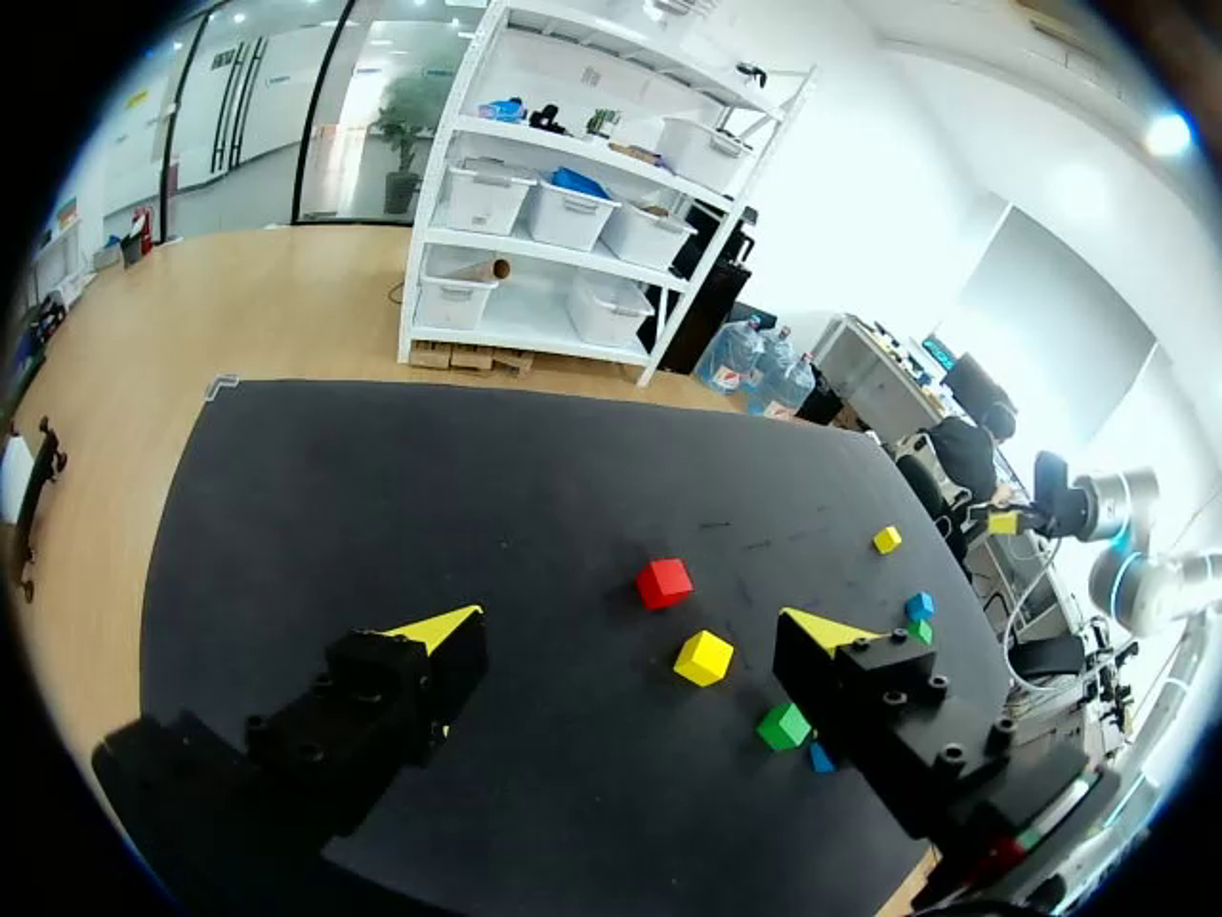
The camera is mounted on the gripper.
For a person facing the camera, which one is on their right, the yellow cube at (707,654) or the end blue cube at (919,610)?
the yellow cube
Does nudging the end blue cube at (919,610) toward the left edge of the picture mean closing in on the red cube at (663,583) sideways?
yes
If the green cube at (783,726) were moved to exactly where the end blue cube at (919,610) is, would it look bigger in the photo?
no
